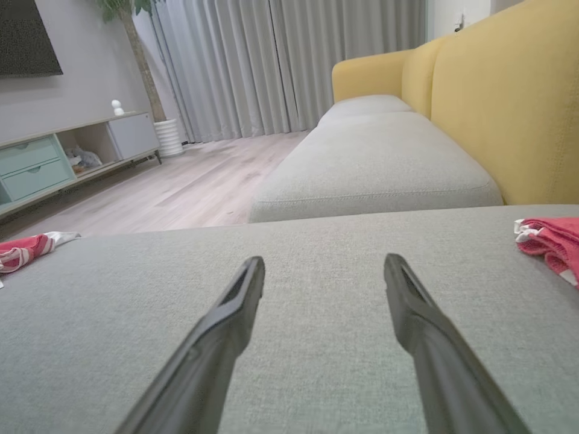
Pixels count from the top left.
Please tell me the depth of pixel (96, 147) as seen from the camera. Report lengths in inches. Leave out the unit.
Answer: 104.3
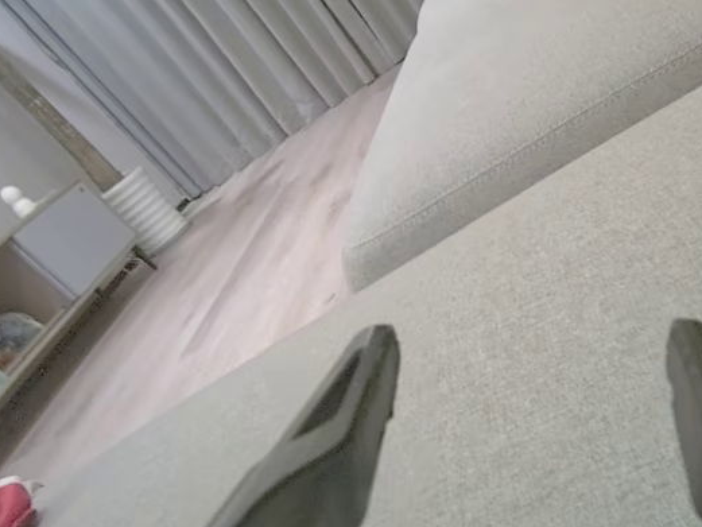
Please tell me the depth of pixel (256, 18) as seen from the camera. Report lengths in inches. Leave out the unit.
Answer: 147.6
